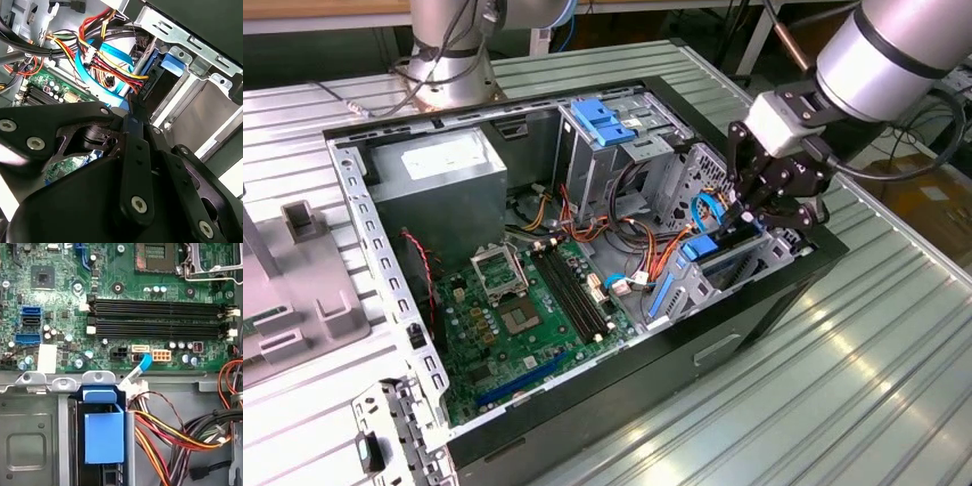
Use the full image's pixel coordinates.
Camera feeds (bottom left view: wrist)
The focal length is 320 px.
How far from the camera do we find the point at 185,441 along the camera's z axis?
25.8cm

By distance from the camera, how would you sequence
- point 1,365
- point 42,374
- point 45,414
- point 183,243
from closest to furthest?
point 42,374, point 1,365, point 45,414, point 183,243

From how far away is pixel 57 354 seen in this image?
300 millimetres

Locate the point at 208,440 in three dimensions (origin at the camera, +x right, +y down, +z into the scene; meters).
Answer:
(0.079, 0.070, 0.291)

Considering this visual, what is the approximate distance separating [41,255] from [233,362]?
20.8cm

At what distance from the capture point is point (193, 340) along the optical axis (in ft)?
1.084

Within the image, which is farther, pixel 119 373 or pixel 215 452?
pixel 215 452

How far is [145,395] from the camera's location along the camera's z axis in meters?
0.311

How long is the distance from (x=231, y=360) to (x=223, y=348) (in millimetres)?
23

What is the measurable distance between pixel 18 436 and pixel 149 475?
0.137 metres

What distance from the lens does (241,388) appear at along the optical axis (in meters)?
0.323

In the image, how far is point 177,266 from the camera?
0.334 m

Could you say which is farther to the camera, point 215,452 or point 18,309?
point 215,452

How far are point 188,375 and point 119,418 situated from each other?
187mm

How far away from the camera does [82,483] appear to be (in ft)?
0.533

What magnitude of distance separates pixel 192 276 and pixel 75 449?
0.237 m

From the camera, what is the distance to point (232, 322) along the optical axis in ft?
1.057

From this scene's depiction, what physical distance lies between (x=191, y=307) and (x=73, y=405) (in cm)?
20.5

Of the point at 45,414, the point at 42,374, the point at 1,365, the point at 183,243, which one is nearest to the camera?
the point at 42,374

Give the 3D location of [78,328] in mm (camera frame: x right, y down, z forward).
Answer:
(-41, -34, 307)

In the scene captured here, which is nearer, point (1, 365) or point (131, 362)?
point (1, 365)

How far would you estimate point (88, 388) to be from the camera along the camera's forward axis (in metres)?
0.164

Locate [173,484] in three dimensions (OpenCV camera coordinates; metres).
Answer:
(0.043, 0.099, 0.258)
